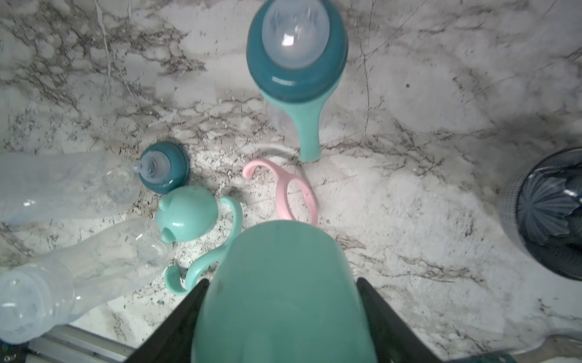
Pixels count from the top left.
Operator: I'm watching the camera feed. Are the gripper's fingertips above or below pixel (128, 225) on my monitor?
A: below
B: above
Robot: A
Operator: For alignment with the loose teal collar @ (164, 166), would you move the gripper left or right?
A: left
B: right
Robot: A
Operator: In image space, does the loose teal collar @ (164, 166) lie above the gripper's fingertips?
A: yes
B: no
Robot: A
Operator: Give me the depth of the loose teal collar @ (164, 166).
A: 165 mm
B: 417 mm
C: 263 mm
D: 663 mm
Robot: C
